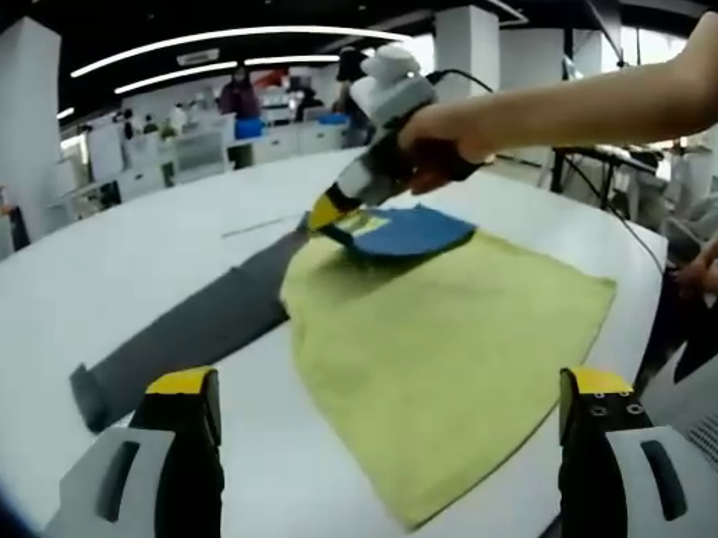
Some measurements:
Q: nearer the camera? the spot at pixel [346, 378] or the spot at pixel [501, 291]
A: the spot at pixel [346, 378]
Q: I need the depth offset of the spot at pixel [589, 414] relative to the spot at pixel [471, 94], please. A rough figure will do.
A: approximately -3486 millimetres
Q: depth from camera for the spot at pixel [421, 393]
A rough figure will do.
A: approximately 212 millimetres
